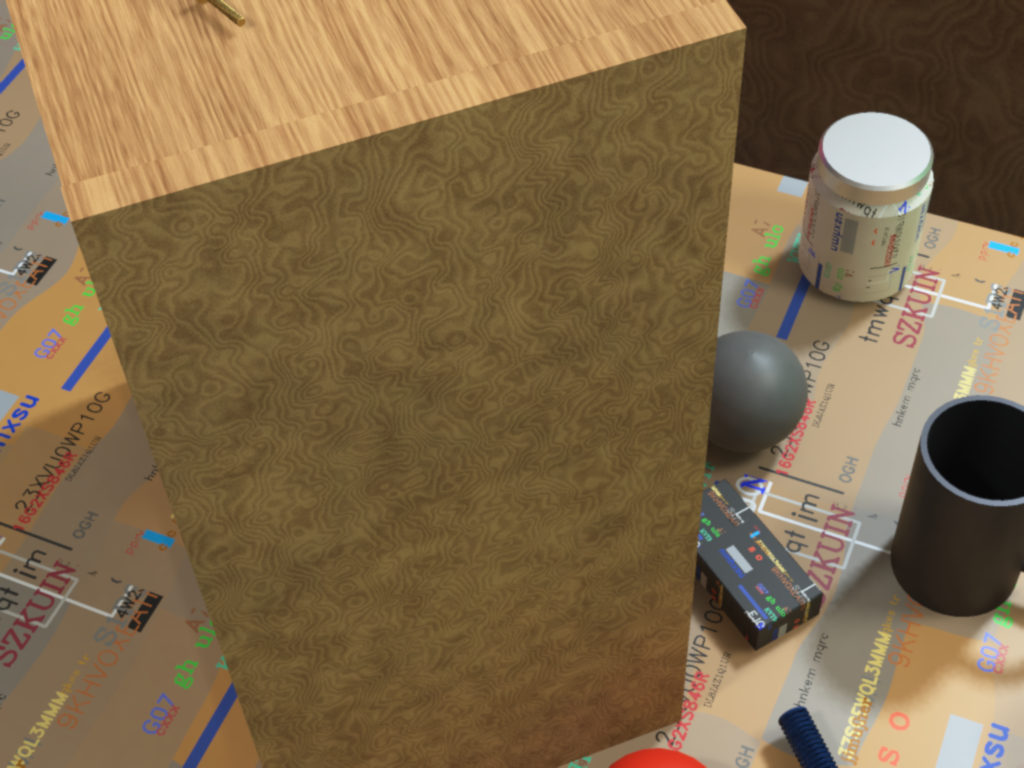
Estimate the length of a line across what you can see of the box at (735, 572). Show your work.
True size ~ 4.5 cm
Edges: (709, 593), (776, 540)
Size in pixels = sqrt((776 - 709)**2 + (593 - 540)**2) = 85 px
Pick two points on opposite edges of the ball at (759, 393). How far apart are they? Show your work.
True size ~ 6.3 cm
Edges: (754, 451), (765, 334)
Size in pixels = sqrt((765 - 754)**2 + (451 - 334)**2) = 118 px
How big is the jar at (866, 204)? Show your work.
True size ~ 11.0 cm
Edges: (850, 300), (882, 113)
Size in pixels = sqrt((882 - 850)**2 + (300 - 113)**2) = 190 px
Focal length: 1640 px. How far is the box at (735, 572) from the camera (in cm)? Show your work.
Distance = focal length * true size / size in pixels = 1640 * 4.5 / 85 = 86.8 cm
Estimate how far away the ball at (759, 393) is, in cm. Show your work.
Distance = focal length * true size / size in pixels = 1640 * 6.3 / 118 = 87.6 cm
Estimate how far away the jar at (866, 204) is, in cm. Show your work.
Distance = focal length * true size / size in pixels = 1640 * 11.0 / 190 = 94.9 cm
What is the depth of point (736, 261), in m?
1.005
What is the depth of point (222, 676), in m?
0.839
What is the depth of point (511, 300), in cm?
52.8
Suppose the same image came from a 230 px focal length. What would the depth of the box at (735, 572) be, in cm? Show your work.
Distance = focal length * true size / size in pixels = 230 * 4.5 / 85 = 12.2 cm
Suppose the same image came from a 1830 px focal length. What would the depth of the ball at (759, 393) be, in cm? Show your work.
Distance = focal length * true size / size in pixels = 1830 * 6.3 / 118 = 97.7 cm
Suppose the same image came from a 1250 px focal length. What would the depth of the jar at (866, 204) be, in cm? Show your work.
Distance = focal length * true size / size in pixels = 1250 * 11.0 / 190 = 72.4 cm
